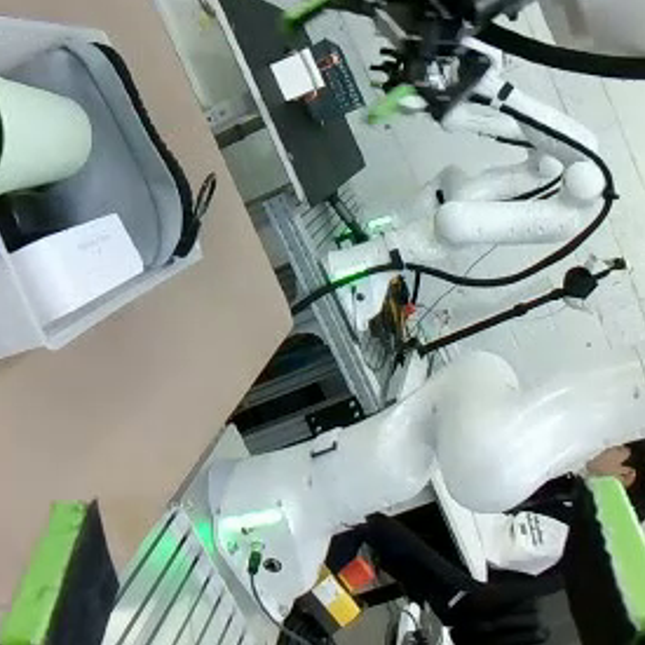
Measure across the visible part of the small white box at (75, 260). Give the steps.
Real span ≈ 4.7 cm
Opposite edges: (61, 231), (95, 298)
Apparent span = √((95 - 61)² + (298 - 231)²) = 75 px
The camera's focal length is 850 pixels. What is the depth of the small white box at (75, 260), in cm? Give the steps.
Depth = focal length × real span / apparent span = 850 × 4.7 / 75 = 53.3 cm
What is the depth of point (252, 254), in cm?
109.4
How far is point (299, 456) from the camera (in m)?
0.99
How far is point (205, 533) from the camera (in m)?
0.95
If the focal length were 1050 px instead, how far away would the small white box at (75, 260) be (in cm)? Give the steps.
Depth = focal length × real span / apparent span = 1050 × 4.7 / 75 = 65.8 cm
